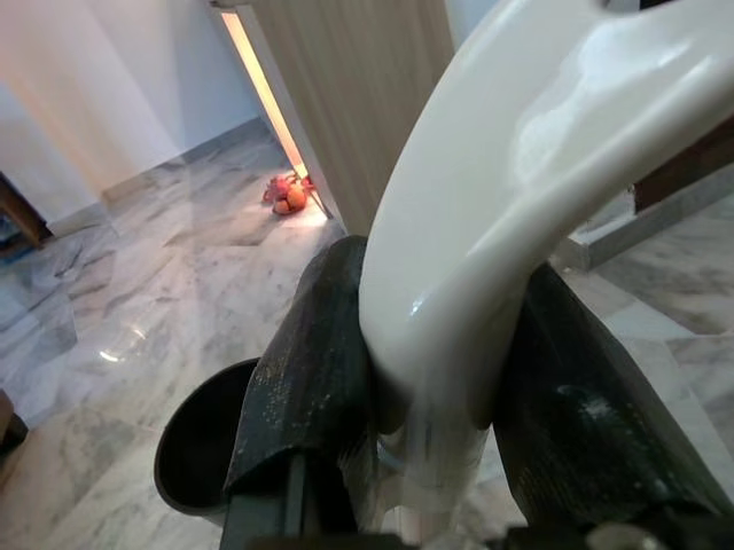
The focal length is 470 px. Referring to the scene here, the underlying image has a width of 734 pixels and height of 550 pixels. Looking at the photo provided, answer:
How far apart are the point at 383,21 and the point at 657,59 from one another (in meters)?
1.182

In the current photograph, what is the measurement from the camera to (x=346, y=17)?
1.070 m

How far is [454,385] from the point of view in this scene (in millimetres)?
61

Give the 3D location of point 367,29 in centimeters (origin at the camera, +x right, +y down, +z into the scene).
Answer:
(-0.1, -56.3, 109.9)

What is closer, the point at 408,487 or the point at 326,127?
the point at 408,487

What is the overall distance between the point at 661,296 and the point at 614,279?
4.12 inches

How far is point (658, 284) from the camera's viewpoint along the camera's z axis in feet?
3.385

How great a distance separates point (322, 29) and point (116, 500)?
1.194 metres

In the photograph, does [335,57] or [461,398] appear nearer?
[461,398]

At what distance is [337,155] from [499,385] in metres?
1.224

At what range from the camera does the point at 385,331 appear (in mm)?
60

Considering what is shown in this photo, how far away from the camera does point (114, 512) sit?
1050 mm

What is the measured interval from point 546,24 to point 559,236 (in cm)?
3.2

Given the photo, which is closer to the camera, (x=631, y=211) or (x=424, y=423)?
(x=424, y=423)

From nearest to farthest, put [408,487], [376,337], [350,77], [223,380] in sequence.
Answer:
[376,337], [408,487], [223,380], [350,77]

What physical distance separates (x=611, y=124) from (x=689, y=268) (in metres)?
1.196

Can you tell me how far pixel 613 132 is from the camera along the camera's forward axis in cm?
6.2

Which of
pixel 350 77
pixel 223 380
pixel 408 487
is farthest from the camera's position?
pixel 350 77

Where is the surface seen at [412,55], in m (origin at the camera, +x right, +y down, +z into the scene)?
(0.112, -0.534, 1.174)

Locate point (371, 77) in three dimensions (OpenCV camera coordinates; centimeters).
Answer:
(0.8, -47.6, 116.6)

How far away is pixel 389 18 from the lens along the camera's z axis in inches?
43.54

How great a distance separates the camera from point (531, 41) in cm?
7.1

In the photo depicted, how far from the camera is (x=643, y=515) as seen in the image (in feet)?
0.221
